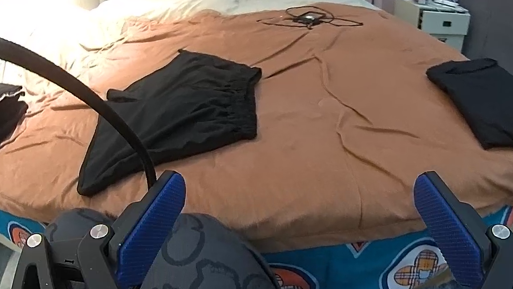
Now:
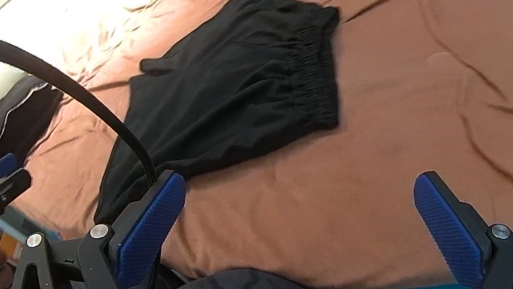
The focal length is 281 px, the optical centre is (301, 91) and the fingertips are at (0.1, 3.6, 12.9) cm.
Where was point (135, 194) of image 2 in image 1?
[117, 175]
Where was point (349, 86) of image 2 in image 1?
[264, 115]
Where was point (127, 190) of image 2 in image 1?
[107, 170]
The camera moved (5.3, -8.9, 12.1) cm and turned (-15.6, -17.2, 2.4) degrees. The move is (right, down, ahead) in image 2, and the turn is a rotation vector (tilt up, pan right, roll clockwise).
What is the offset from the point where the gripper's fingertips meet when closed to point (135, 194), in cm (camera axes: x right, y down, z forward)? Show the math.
Same point in image 1: (117, 175)
Lens distortion: noticeable, but triangulation still works here
With the camera's turn undone = (117, 175) rotated by (15.6, 17.2, -2.4) degrees = (227, 95)
Shift in y = 95 - 194 = -99 px
Pixels from centre = 95 - 91 = 4 px
Depth = (focal length * move down - pixels from centre * move ahead) / shift = (281 * (-8.9) - 4 * 12.1) / (-99) = (-2500.9 - 48.4) / (-99) = -2549.3 / (-99) = 25.8 cm
Right of the camera ~ -18.6 cm
Down from the camera ~ 11.5 cm
Offset = (right, down, depth) - fingertips = (-18.6, 11.5, 25.8) - (0.1, 3.6, 12.9) = (-18.7, 7.9, 12.9) cm
Would closing now pinch that exact spot? no
